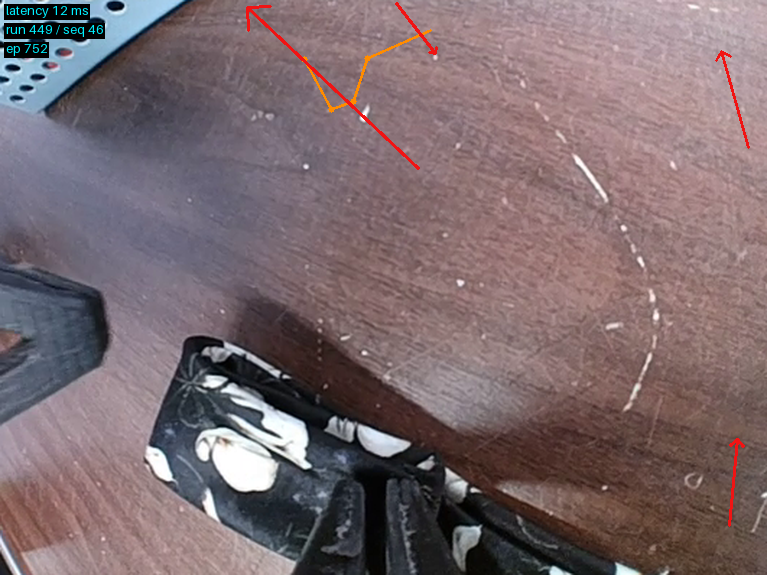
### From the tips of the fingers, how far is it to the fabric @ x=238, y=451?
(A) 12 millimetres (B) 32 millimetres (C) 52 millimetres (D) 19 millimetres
B

